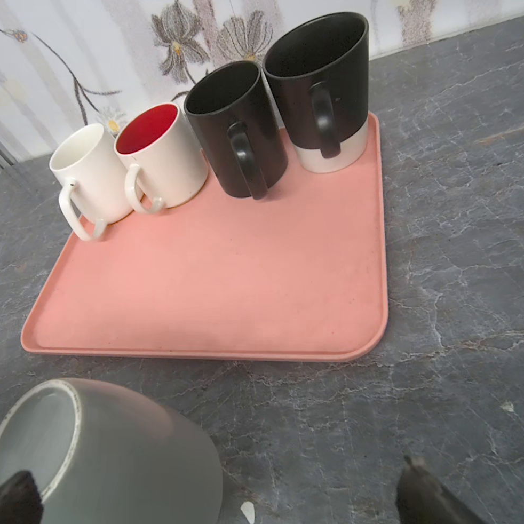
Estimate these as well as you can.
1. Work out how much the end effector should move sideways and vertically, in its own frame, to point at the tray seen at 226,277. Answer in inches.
right: 0.5 inches; down: 2.4 inches
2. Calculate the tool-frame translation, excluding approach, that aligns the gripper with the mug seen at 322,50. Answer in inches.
right: 4.0 inches; up: 4.7 inches
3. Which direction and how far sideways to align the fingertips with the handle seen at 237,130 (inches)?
right: 0.9 inches
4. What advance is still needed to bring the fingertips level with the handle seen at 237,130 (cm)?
28.6 centimeters
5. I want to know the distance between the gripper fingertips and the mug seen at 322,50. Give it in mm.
361 millimeters
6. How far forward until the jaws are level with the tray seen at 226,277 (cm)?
24.8 centimeters
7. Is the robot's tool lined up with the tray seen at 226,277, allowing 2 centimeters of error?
no
